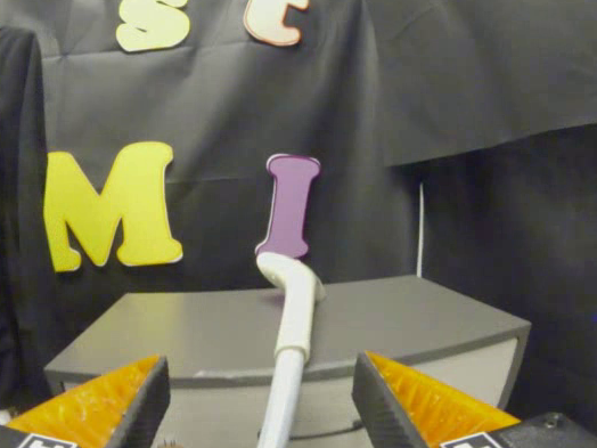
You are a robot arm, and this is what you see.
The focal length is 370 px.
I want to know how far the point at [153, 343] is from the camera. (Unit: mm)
roughly 340 millimetres
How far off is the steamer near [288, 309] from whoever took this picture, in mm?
roughly 354 millimetres
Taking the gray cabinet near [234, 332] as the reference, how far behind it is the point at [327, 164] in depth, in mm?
roughly 509 millimetres
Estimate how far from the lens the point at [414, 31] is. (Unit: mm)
roughly 671 millimetres
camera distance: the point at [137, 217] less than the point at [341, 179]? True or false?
true
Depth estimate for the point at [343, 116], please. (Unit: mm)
roughly 884 millimetres
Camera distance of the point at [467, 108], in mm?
roughly 568 millimetres
